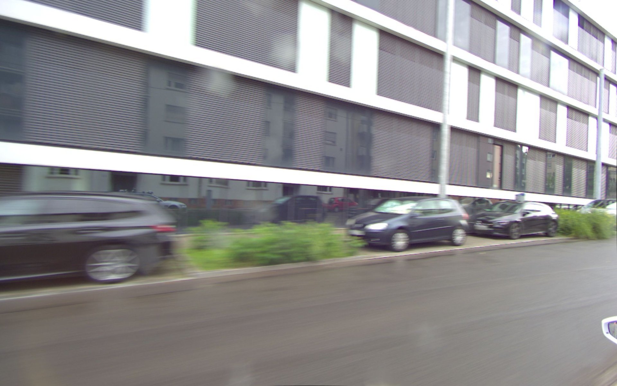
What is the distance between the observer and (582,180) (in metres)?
26.2

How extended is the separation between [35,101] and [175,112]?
3.52 m

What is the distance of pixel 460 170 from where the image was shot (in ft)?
59.5

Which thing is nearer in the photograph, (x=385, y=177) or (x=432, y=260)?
(x=432, y=260)

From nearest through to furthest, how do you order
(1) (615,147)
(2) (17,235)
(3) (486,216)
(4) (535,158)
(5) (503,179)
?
(2) (17,235)
(3) (486,216)
(5) (503,179)
(4) (535,158)
(1) (615,147)

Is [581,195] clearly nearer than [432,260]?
No

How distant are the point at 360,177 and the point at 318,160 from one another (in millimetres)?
2129

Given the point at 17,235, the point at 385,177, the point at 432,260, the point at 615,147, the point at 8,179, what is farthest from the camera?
the point at 615,147

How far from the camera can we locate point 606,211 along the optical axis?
14.6 meters

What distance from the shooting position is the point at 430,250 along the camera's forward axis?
8.88 metres

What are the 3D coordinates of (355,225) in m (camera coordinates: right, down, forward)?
(1.26, 0.82, 9.01)

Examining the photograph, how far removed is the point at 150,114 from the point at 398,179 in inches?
423

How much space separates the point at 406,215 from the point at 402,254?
1264 millimetres

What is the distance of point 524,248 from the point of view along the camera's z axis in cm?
961

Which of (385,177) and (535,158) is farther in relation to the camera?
(535,158)

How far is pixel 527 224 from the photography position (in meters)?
12.7

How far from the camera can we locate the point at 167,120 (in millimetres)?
10278

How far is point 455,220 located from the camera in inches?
390

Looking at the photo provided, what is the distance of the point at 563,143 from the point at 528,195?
702 cm

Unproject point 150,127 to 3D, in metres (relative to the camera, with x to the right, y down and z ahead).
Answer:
(-5.11, -2.07, 10.06)

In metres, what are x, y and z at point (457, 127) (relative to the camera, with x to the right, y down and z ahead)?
(8.21, -3.66, 17.74)

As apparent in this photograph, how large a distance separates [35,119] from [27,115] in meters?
0.17

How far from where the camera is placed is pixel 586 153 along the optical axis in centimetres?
2579
